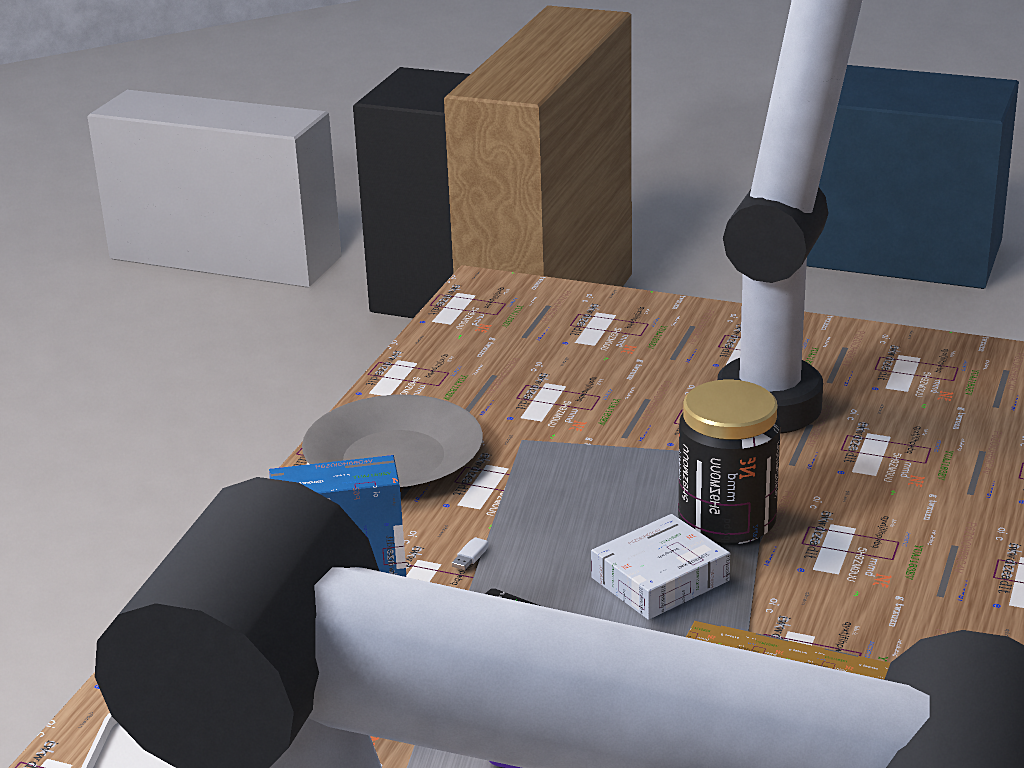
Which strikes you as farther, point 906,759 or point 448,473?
point 448,473

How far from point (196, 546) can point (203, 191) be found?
269.6cm

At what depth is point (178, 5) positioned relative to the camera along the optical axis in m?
4.695

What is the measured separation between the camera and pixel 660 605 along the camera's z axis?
1410mm

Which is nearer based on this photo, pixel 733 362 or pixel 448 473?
pixel 448 473

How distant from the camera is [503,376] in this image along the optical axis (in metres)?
1.757

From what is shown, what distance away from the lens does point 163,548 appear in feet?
8.767

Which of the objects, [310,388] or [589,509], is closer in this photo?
[589,509]

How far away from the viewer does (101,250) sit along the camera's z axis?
3.579 m

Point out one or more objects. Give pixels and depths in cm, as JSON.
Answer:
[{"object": "jar", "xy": [729, 461], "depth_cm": 144.8}, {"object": "box", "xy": [660, 566], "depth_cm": 142.2}]

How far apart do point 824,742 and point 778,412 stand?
2.928 feet

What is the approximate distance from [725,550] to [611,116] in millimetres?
1795

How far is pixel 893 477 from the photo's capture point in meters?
1.579

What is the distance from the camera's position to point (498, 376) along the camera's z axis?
1758 mm

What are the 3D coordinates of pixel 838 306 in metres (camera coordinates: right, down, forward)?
(0.581, -0.138, 3.267)

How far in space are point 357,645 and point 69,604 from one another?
1.907 metres

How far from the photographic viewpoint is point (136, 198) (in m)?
3.445

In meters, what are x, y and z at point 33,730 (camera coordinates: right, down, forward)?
(-0.606, 0.439, 2.325)
